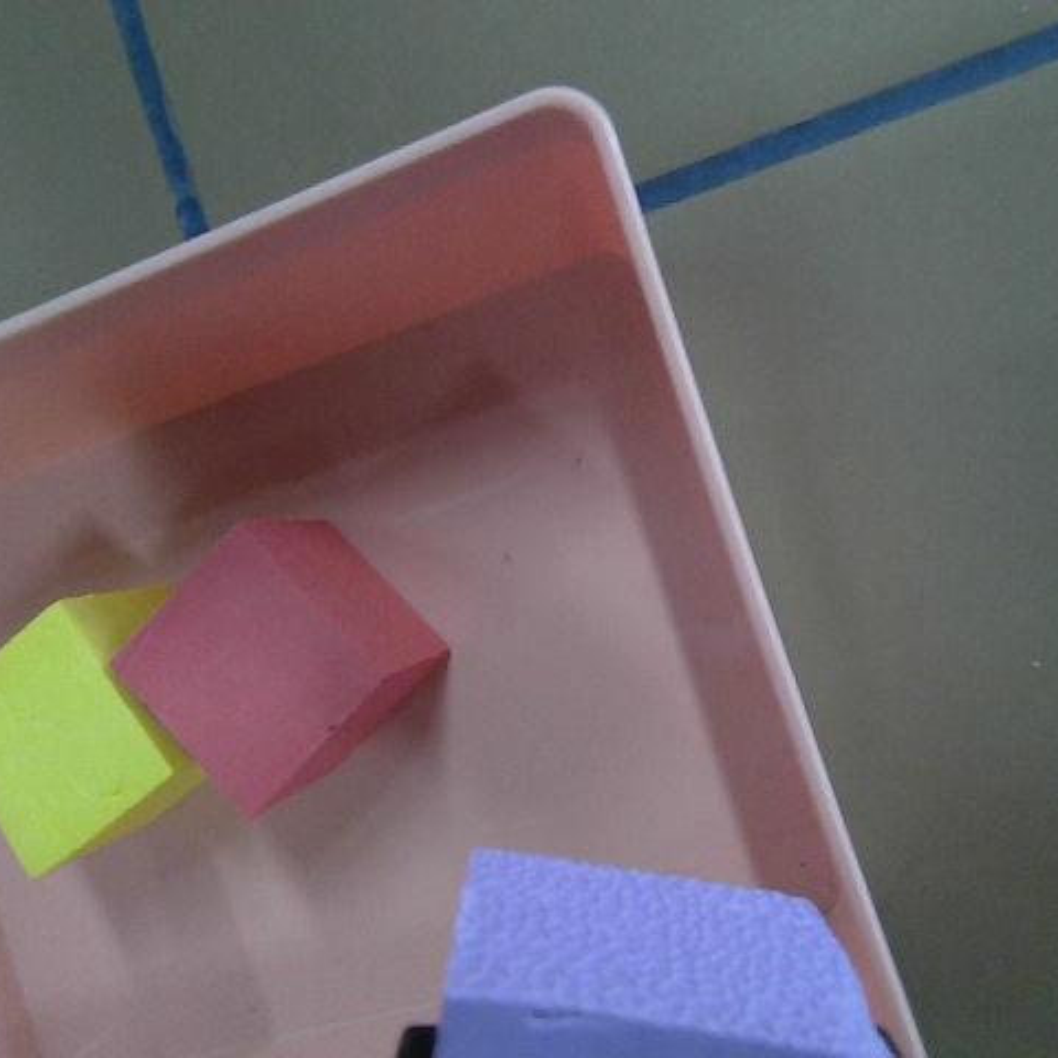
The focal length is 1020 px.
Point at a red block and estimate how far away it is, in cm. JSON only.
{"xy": [281, 651], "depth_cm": 28.8}
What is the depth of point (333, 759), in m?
0.33
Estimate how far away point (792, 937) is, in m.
0.13
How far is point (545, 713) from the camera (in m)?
0.34
